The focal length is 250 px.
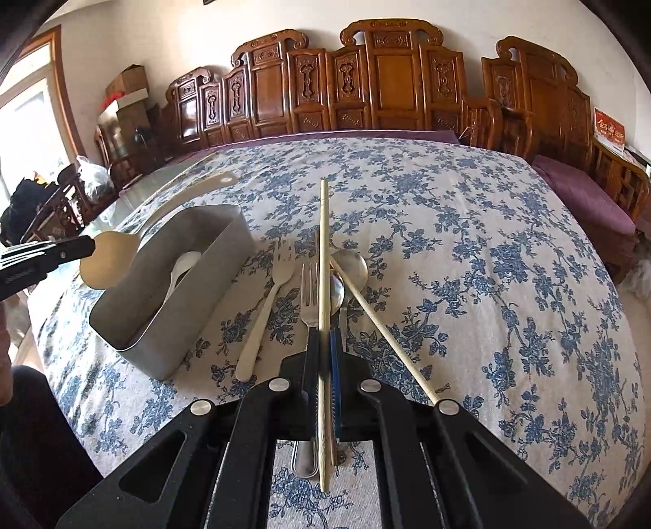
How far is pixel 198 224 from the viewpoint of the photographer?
311 millimetres

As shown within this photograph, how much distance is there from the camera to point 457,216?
11.40 inches

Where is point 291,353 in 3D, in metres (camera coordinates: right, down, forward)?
(-0.026, 0.063, 0.191)

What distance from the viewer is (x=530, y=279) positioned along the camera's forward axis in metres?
0.200

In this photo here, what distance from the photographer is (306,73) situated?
1016mm

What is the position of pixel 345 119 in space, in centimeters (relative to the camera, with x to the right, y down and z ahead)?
(10.9, -79.1, 110.3)

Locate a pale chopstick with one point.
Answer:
(324, 244)

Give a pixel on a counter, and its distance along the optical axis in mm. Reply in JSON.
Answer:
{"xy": [468, 252], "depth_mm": 241}

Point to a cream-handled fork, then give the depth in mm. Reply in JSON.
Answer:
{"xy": [265, 309], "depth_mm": 220}

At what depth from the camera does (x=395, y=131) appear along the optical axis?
3.273 feet

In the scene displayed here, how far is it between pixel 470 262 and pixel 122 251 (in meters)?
0.333

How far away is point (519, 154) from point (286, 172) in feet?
2.453

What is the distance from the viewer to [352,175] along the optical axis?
41.1 cm

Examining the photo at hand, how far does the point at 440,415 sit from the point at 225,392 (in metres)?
0.164

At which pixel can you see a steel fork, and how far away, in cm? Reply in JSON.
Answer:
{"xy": [309, 293], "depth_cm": 23.3}

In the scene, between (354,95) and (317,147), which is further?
(354,95)

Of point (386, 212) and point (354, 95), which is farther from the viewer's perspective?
point (354, 95)

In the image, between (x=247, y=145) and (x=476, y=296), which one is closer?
(x=476, y=296)

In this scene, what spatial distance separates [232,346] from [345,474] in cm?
13.8

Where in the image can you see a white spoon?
(181,271)

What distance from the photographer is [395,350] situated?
17.1 centimetres

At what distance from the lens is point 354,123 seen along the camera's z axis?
3.610 feet
